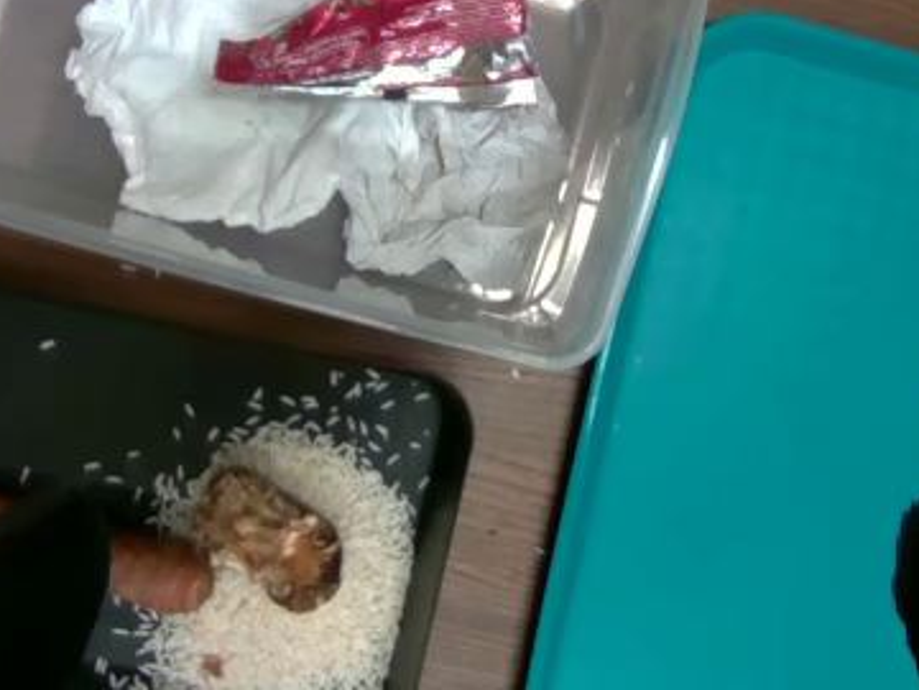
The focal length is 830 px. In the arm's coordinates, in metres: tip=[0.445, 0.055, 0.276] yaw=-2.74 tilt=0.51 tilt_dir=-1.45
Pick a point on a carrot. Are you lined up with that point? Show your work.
Carrot: pixel (159, 563)
Going straight down, the gripper lands at: (415, 342)
Error right in the picture ~ -0.102 m
Error up in the picture ~ -0.097 m
Picture right, in the arm's axes = (cos(yaw), sin(yaw)) = (cos(-2.74), sin(-2.74)) = (-0.920, -0.391)
Picture up, in the arm's axes = (-sin(yaw), cos(yaw)) = (0.391, -0.920)
Move = error right * picture right + error up * picture up = -0.102 * (-0.920, -0.391) + (-0.097) * (0.391, -0.920) = (0.056, 0.129) m
Goal = tip + move = (0.445, 0.055) + (0.056, 0.129) = (0.501, 0.184) m
Length of the move = sqrt(0.056**2 + 0.129**2) = 0.141 m
Lined up (within 0.02 m)? 0.141 >= 0.02, so no
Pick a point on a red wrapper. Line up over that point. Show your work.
Red wrapper: pixel (414, 37)
Going straight down, the gripper lands at: (415, 342)
Error right in the picture ~ -0.001 m
Error up in the picture ~ 0.117 m
Picture right, in the arm's axes = (cos(yaw), sin(yaw)) = (cos(-2.74), sin(-2.74)) = (-0.920, -0.391)
Picture up, in the arm's axes = (-sin(yaw), cos(yaw)) = (0.391, -0.920)
Move = error right * picture right + error up * picture up = -0.001 * (-0.920, -0.391) + 0.117 * (0.391, -0.920) = (0.047, -0.107) m
Goal = tip + move = (0.445, 0.055) + (0.047, -0.107) = (0.492, -0.052) m
Length of the move = sqrt(0.047**2 + (-0.107)**2) = 0.117 m
Lined up already (within 0.02 m)? 0.117 >= 0.02, so no
